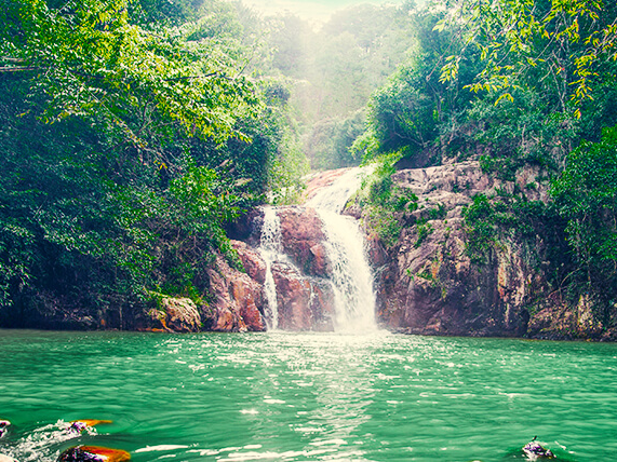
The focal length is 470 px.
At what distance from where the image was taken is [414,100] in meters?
27.5

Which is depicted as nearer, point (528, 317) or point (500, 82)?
point (500, 82)

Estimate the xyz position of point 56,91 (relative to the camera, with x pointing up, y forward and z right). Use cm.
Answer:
(321, 1111, -577)

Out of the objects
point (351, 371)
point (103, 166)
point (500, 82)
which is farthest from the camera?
point (103, 166)

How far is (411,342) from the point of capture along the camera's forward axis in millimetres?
14572

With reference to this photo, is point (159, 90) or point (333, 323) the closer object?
point (159, 90)

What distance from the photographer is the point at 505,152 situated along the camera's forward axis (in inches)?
878

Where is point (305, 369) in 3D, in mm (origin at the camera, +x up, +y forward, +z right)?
(-2448, 8331, -50)

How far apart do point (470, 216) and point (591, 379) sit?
12.2 metres

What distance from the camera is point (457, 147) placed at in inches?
988

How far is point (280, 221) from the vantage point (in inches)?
847

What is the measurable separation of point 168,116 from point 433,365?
30.0 feet

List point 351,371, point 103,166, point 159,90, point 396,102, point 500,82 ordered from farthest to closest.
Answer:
point 396,102 → point 103,166 → point 159,90 → point 351,371 → point 500,82

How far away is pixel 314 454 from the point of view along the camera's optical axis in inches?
153

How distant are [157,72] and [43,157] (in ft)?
17.4

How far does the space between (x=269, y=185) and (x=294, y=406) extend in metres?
19.7

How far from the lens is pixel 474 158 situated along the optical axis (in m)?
23.3

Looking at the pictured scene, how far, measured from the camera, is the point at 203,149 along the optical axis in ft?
74.9

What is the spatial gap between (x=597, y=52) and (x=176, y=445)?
19.6 ft

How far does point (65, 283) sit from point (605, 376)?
15.3m

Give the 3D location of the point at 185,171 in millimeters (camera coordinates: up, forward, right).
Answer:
(2452, 19545, -5015)

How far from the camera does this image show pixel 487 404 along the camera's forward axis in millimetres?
5841

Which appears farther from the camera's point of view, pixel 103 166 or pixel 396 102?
pixel 396 102
